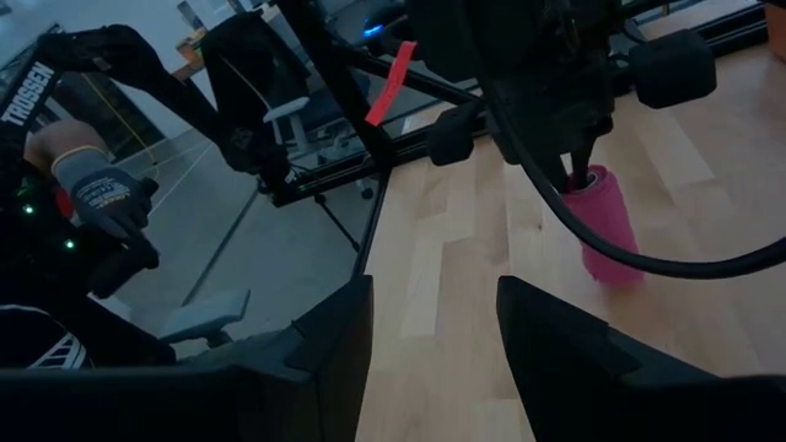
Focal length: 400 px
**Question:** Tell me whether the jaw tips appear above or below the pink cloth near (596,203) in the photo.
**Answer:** below

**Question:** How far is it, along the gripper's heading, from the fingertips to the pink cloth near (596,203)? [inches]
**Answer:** 8.0

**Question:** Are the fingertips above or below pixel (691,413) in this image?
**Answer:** above

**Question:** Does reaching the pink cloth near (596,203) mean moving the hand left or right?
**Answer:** right

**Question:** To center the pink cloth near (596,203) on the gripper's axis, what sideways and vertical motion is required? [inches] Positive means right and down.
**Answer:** [5.8, 1.6]

